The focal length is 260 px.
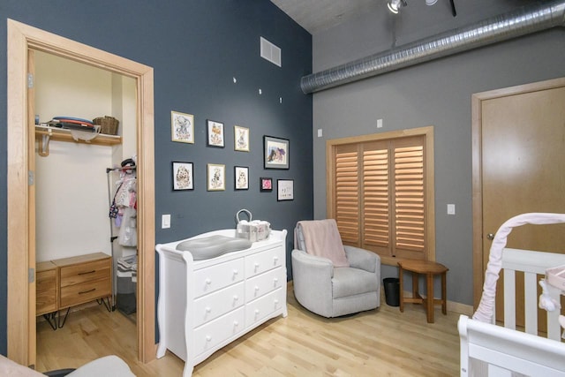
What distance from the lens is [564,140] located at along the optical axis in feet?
7.58

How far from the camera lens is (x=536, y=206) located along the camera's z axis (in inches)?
95.7

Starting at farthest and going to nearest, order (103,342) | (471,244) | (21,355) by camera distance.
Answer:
(471,244), (103,342), (21,355)

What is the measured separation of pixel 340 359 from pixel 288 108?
115 inches

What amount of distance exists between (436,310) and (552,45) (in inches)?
112

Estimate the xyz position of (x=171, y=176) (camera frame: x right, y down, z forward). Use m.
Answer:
(-0.97, -0.11, 2.24)

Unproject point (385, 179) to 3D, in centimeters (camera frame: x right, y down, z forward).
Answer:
(134, -12, 334)

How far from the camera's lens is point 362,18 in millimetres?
3447

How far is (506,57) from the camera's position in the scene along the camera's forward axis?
2.56 meters

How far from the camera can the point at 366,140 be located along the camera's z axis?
136 inches

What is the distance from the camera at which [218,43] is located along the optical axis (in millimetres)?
2607

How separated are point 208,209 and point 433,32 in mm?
3222

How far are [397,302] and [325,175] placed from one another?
1.90m

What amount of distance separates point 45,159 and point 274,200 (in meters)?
2.56

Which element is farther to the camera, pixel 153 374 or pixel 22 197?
pixel 153 374

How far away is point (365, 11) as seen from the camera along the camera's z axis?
3371 mm

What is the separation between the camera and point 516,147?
2520mm

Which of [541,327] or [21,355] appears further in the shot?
[541,327]

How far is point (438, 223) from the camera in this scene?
2.96m

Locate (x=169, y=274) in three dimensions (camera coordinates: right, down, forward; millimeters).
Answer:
(-920, 695, 2080)

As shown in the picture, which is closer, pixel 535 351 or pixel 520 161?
pixel 535 351

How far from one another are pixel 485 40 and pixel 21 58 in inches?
145

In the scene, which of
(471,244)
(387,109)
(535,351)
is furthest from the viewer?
(387,109)
